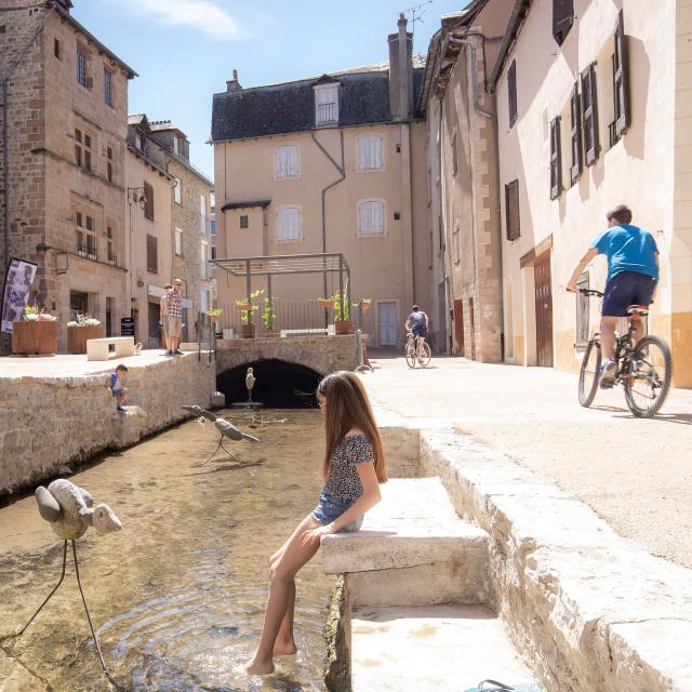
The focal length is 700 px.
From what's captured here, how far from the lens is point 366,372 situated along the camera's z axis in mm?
12781

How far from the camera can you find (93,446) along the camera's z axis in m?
9.39

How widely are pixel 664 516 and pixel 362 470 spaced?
115 cm

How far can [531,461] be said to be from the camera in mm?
3480

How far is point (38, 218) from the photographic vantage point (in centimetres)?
1905

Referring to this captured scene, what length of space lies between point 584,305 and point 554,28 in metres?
4.26

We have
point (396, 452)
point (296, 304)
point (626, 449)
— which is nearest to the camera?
point (626, 449)

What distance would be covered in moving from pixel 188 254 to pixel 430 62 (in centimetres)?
1512

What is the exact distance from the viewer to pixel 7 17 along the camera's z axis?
19.3m

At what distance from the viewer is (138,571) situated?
4.89 metres

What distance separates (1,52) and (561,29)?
52.5 ft

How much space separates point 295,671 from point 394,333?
22989 mm

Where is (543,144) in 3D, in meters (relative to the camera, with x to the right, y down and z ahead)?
(3.41, -3.48, 12.03)

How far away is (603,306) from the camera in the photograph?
5465mm

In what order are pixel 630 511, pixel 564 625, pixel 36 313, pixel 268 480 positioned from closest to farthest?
1. pixel 564 625
2. pixel 630 511
3. pixel 268 480
4. pixel 36 313

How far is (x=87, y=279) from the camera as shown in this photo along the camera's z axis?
69.3 feet

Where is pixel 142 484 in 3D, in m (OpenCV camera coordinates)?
(-2.32, 1.58, 7.93)

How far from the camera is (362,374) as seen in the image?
40.5ft

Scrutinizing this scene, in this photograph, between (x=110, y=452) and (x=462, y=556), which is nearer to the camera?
(x=462, y=556)

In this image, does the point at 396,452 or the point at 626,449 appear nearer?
the point at 626,449

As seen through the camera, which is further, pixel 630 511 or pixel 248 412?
pixel 248 412

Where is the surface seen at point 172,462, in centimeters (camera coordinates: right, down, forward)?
(-234, 157, 941)

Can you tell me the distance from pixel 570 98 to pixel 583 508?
9.38m
